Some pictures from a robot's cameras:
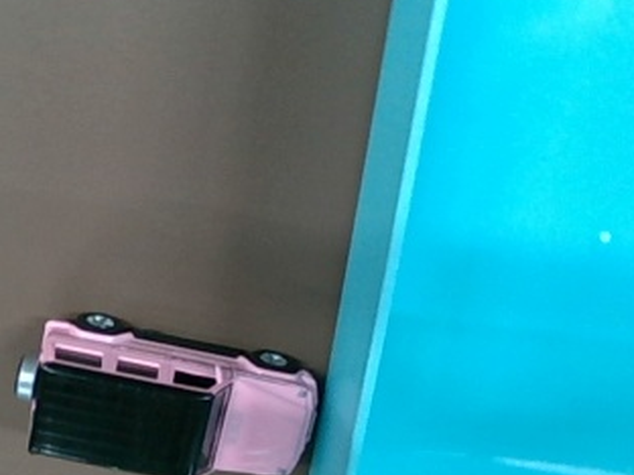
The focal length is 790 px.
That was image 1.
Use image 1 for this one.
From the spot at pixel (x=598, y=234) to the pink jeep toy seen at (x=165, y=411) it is 198 mm.
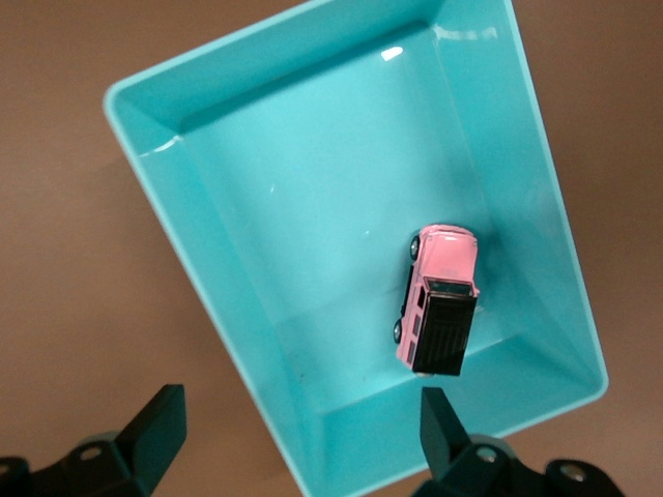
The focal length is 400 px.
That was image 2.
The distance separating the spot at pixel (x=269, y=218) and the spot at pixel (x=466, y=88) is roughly 169 mm.
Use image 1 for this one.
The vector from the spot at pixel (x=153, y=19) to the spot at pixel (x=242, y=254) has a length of 102 mm.
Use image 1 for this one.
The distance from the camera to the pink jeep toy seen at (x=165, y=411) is 299 mm.
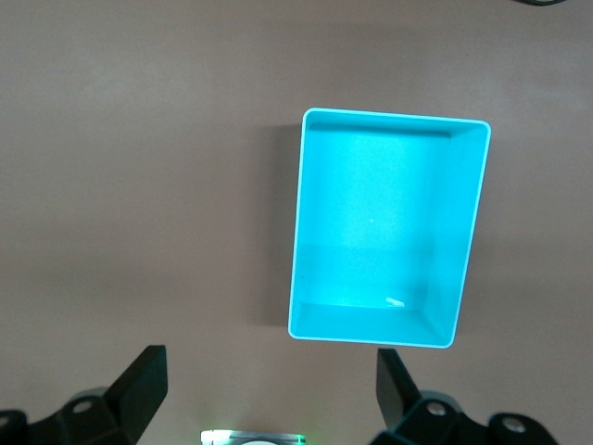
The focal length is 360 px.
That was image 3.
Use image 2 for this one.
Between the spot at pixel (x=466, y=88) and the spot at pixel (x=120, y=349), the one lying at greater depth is the spot at pixel (x=120, y=349).
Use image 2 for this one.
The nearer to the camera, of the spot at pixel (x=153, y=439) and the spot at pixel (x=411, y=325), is the spot at pixel (x=153, y=439).
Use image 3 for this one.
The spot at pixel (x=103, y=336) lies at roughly 624 mm from the camera.
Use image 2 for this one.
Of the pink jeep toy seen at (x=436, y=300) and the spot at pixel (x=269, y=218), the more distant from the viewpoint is the spot at pixel (x=269, y=218).
